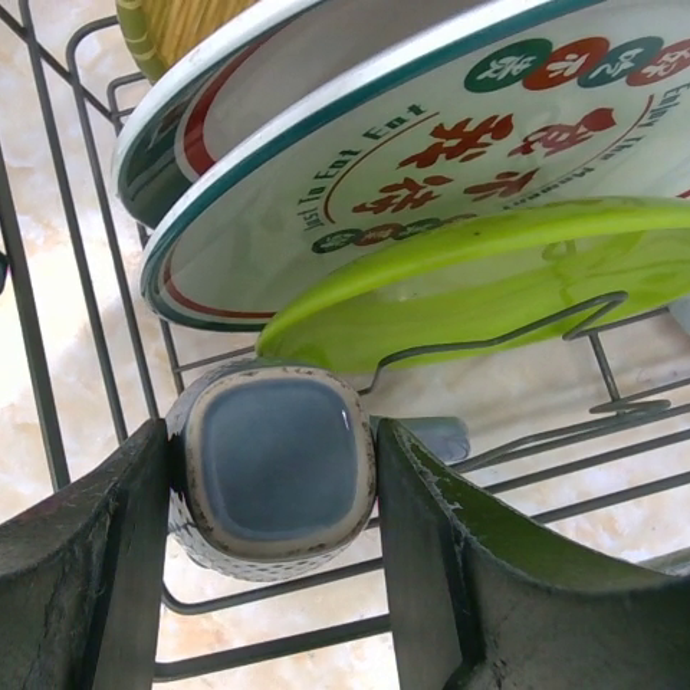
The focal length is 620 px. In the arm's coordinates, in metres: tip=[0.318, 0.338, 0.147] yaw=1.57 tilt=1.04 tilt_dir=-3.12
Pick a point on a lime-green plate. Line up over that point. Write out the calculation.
Lime-green plate: at (603, 258)
Going straight down, the gripper lands at: (280, 434)
Gap right in the picture ≈ 0.099 m
Gap up in the picture ≈ 0.057 m
Picture right, in the arm's axes = (cos(yaw), sin(yaw)) = (cos(1.57), sin(1.57)) = (0.001, 1.000)
Picture up, in the arm's axes = (-sin(yaw), cos(yaw)) = (-1.000, 0.001)
Move = gap right * picture right + gap up * picture up = 0.099 * (0.001, 1.000) + 0.057 * (-1.000, 0.001) = (-0.057, 0.099) m
Target = tip + move = (0.318, 0.338) + (-0.057, 0.099) = (0.261, 0.437) m
Length of the move = sqrt((-0.057)^2 + 0.099^2) = 0.114 m
Lined up before moving (within 0.02 m)? 0.114 >= 0.02, so no
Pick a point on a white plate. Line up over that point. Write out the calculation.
White plate: at (500, 115)
Going straight down, the gripper lands at: (280, 434)
Gap right in the picture ≈ 0.054 m
Gap up in the picture ≈ 0.079 m
Picture right, in the arm's axes = (cos(yaw), sin(yaw)) = (cos(1.57), sin(1.57)) = (0.001, 1.000)
Picture up, in the arm's axes = (-sin(yaw), cos(yaw)) = (-1.000, 0.001)
Move = gap right * picture right + gap up * picture up = 0.054 * (0.001, 1.000) + 0.079 * (-1.000, 0.001) = (-0.079, 0.054) m
Target = tip + move = (0.318, 0.338) + (-0.079, 0.054) = (0.239, 0.392) m
Length of the move = sqrt((-0.079)^2 + 0.054^2) = 0.096 m
Lined up before moving (within 0.02 m)? 0.096 >= 0.02, so no
